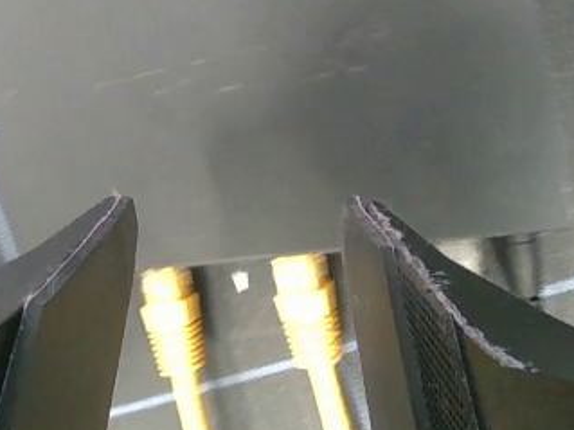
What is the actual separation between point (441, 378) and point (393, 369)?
27 mm

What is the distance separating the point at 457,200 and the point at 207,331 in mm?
97

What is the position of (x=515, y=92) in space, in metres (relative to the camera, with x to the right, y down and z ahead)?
(0.051, -0.028, 0.160)

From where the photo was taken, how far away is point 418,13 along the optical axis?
0.16 metres

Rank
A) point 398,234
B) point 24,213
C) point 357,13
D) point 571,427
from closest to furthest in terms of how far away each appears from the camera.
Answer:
point 571,427
point 398,234
point 357,13
point 24,213

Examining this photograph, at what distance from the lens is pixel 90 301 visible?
0.369ft

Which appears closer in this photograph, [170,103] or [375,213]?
[375,213]

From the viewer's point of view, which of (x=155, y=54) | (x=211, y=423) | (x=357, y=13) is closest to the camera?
(x=357, y=13)

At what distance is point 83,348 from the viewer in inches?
4.27

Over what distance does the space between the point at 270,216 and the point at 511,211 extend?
0.193 ft

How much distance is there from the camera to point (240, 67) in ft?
0.59

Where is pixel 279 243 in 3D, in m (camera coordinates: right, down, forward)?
(-0.002, 0.007, 0.185)

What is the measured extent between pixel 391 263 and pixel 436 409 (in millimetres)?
30

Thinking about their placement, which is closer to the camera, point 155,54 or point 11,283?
point 11,283

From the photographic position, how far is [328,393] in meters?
0.21

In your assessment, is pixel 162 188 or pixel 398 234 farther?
pixel 162 188

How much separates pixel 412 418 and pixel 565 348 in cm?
2.8

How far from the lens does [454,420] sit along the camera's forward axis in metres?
0.08

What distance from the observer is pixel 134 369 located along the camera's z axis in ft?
0.79

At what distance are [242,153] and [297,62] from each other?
2.8cm

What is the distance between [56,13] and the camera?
0.19m

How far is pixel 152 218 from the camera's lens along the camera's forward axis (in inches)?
7.75

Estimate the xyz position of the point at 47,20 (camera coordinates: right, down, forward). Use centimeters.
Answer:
(-6.9, -5.6, 19.6)
